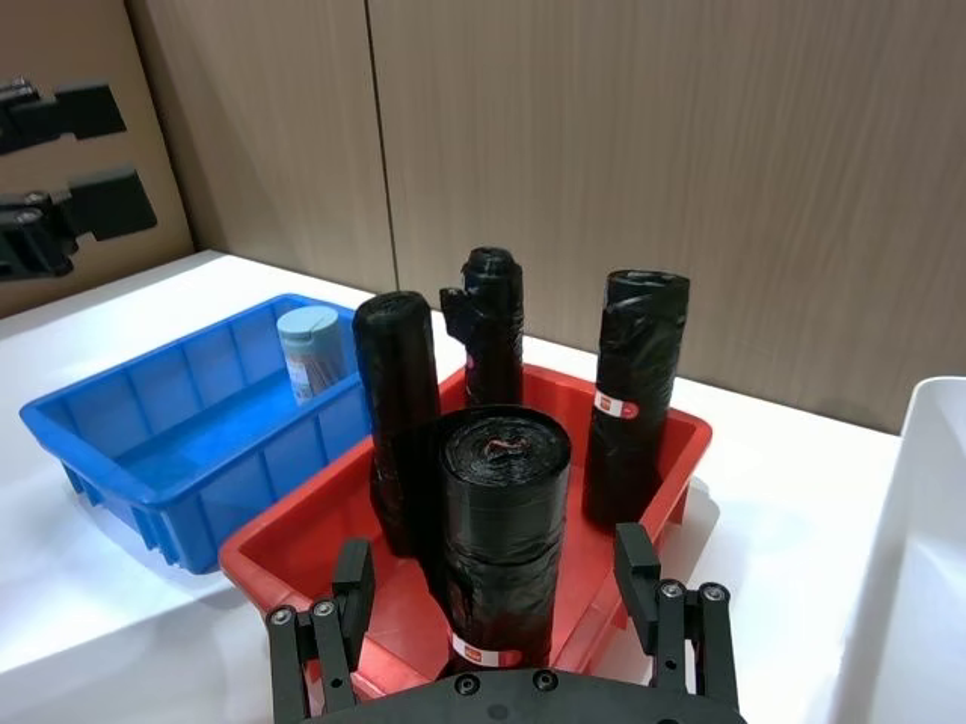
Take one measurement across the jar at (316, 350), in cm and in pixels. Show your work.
Actual size ≈ 4.5 cm
Edge pixels: (286, 359), (341, 344)
Apparent size = √((341 − 286)² + (359 − 344)²) = 57 px
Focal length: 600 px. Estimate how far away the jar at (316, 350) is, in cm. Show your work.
Depth = focal length × actual size ÷ apparent size = 600 × 4.5 ÷ 57 = 47.4 cm
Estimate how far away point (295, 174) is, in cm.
71.9
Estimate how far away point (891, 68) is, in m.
0.370
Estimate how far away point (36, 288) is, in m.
0.734
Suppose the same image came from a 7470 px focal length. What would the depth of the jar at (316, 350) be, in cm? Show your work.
Depth = focal length × actual size ÷ apparent size = 7470 × 4.5 ÷ 57 = 589.7 cm
